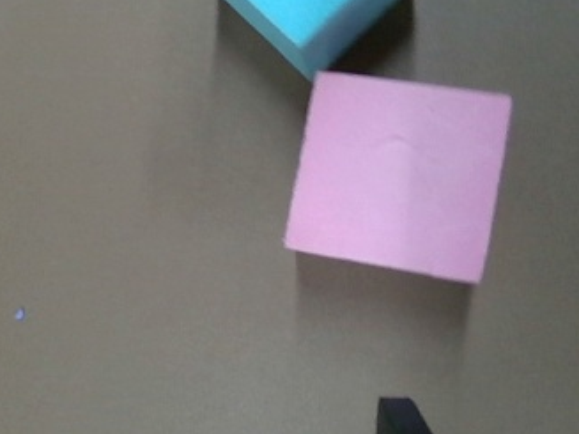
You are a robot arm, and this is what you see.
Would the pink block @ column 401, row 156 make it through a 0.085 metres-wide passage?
Yes.
